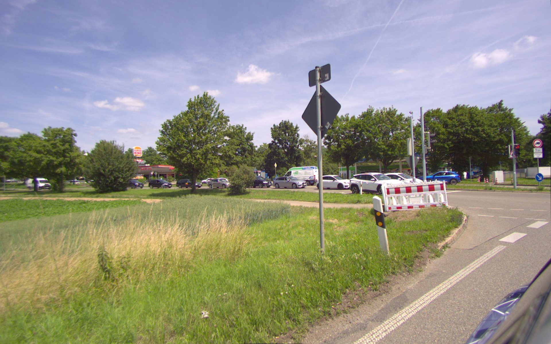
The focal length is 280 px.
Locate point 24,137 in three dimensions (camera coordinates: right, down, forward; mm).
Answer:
(-39659, -4863, 45726)

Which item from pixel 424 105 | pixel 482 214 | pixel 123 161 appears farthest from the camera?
pixel 123 161

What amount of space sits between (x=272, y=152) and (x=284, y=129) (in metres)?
4.63

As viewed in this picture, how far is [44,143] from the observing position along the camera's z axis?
39454mm

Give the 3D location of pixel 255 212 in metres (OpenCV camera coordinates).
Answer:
(-0.74, 1.88, 12.66)

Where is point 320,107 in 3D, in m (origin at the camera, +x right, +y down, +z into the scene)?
(0.75, -0.90, 4.32)

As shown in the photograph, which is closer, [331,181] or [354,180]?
[354,180]

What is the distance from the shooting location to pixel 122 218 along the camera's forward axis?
560 inches

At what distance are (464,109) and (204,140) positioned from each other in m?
39.0

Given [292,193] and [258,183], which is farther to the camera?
[258,183]

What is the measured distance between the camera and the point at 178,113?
32.7 metres

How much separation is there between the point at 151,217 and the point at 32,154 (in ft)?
117

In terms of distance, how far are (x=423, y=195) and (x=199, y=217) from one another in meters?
10.1

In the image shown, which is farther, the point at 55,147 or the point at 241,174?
the point at 55,147

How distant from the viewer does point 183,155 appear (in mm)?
29361

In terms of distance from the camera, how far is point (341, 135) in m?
47.7

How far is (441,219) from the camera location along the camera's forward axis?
7.57 meters

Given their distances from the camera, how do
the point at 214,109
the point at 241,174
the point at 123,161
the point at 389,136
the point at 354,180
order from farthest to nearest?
the point at 389,136 > the point at 123,161 > the point at 214,109 > the point at 241,174 > the point at 354,180

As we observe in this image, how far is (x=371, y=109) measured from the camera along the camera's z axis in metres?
47.3

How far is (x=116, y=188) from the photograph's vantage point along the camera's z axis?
1510 inches

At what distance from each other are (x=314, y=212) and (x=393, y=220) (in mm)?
4880

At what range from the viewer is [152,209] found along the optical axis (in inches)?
639

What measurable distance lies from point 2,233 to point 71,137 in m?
35.8
